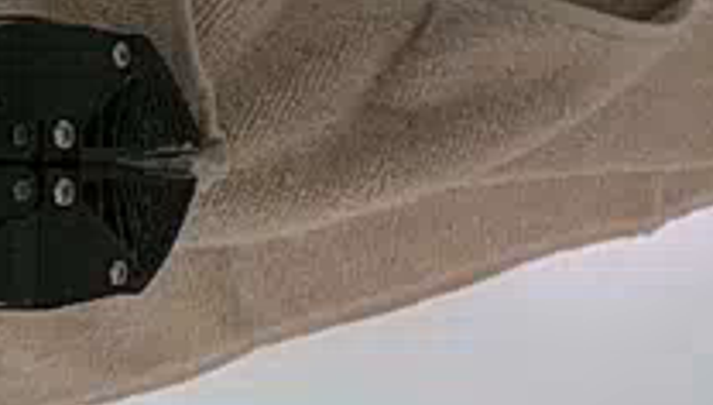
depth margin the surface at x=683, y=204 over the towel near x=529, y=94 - 74 mm.
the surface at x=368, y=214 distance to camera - 300 mm.
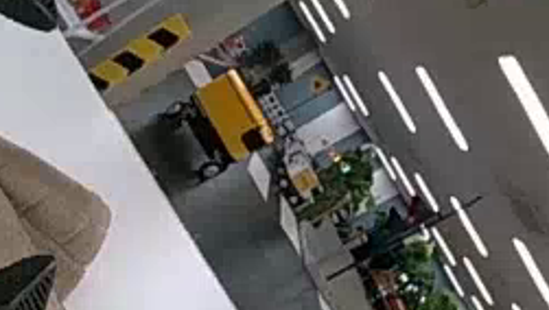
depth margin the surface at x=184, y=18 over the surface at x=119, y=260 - 1541 mm.
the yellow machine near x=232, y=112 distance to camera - 4056 mm.
